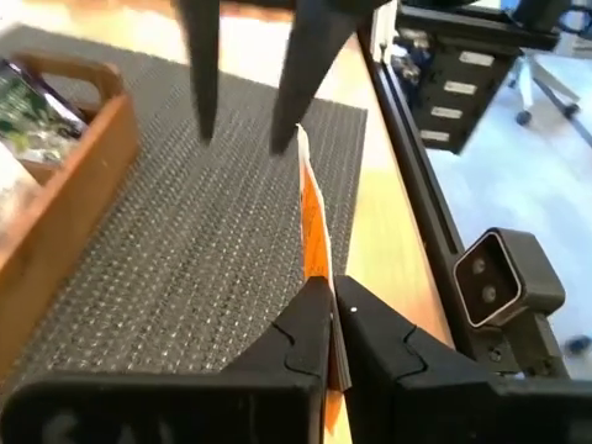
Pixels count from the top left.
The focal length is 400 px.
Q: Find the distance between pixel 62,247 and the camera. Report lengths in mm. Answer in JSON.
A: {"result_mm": 206}
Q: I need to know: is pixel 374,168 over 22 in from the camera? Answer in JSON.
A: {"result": false}
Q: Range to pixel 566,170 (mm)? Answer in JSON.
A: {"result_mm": 2001}
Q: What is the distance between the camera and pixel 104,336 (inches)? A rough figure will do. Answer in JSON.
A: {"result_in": 8}
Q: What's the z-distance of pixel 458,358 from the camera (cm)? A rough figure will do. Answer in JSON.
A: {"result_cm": 6}
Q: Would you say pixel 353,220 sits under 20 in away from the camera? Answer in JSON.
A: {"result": true}
